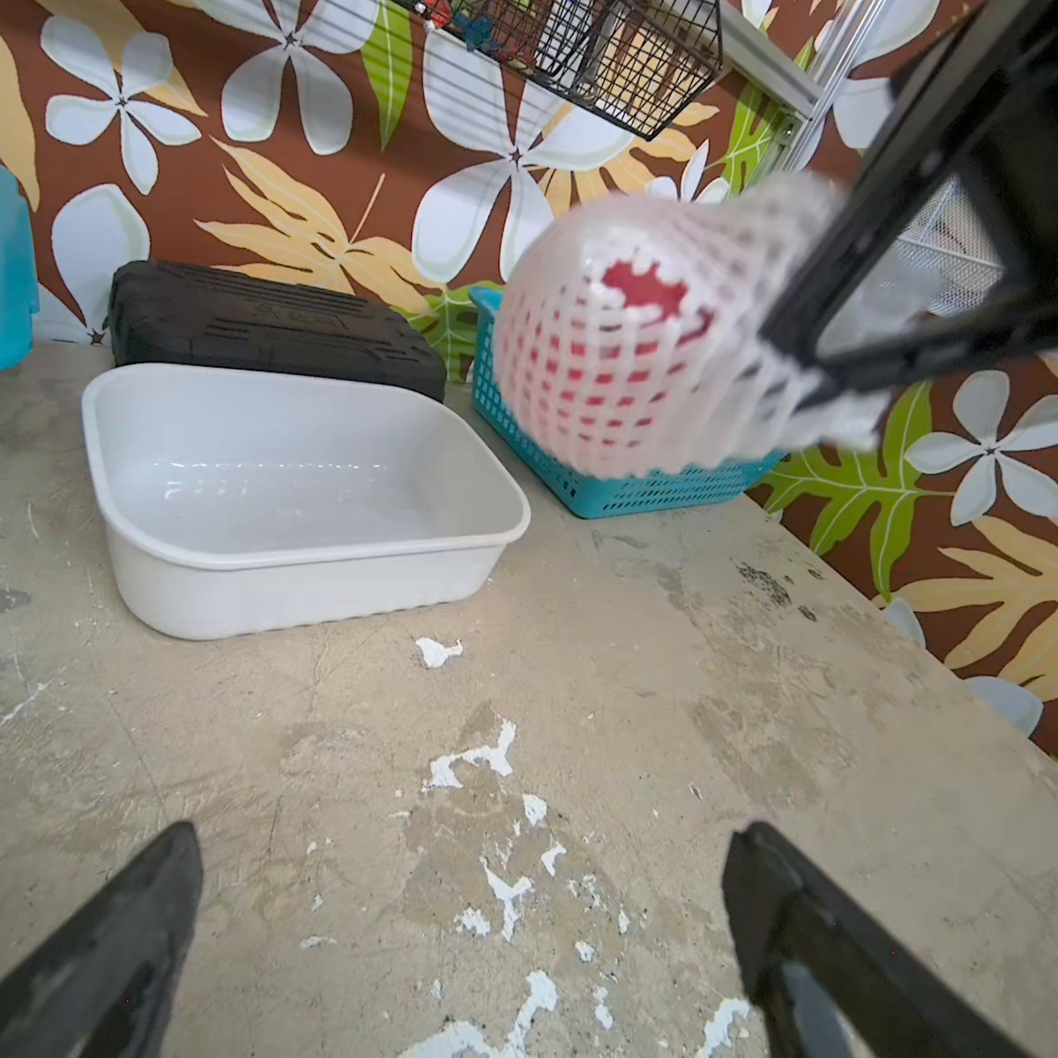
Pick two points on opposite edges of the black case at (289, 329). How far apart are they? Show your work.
Real size ~ 24.0 cm
Edge pixels: (109, 309), (429, 345)
Size in pixels = sqrt((429 - 109)**2 + (345 - 309)**2) = 322 px
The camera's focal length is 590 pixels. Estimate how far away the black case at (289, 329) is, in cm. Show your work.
Depth = focal length * real size / size in pixels = 590 * 24.0 / 322 = 44.0 cm
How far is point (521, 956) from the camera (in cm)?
24.4
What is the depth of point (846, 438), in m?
0.137
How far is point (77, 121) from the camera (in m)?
0.408
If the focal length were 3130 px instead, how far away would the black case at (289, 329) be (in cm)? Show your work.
Depth = focal length * real size / size in pixels = 3130 * 24.0 / 322 = 233.3 cm
